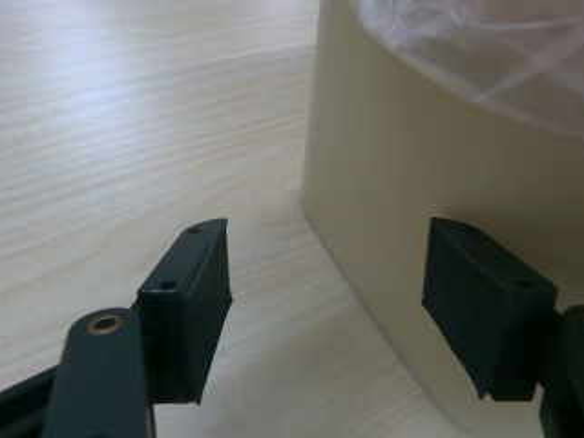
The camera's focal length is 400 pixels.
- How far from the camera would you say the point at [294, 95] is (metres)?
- Somewhere near 0.243 m.
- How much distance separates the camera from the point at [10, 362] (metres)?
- About 0.136 m.
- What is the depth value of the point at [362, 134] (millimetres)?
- Maybe 122 mm.
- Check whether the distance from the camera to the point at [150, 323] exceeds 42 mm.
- Yep.
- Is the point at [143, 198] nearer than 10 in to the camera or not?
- Yep.
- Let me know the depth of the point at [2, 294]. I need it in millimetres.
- Estimated at 150 mm.
